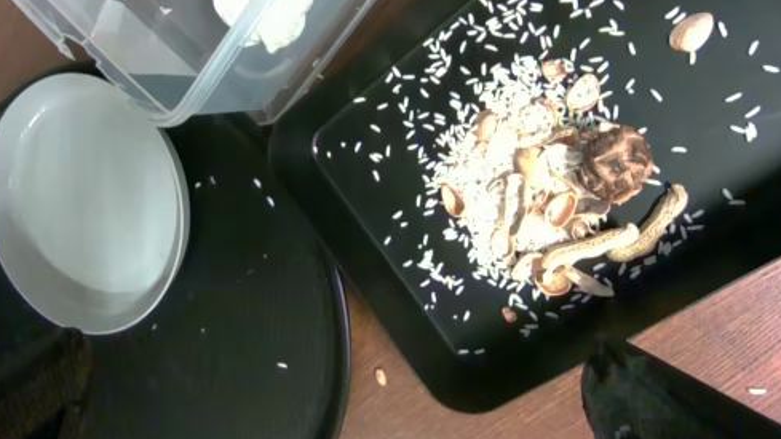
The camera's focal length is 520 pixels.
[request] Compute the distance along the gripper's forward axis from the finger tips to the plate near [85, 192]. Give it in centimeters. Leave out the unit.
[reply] 26.8
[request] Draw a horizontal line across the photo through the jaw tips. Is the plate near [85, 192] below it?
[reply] no
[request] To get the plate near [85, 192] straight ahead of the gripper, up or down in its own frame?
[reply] down
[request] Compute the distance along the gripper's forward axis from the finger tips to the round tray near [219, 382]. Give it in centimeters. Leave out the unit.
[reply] 19.2
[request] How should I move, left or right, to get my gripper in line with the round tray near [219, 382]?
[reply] left
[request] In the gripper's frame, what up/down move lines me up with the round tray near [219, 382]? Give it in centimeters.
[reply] down: 21.3
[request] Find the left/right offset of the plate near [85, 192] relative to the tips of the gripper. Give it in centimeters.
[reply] left: 18.6
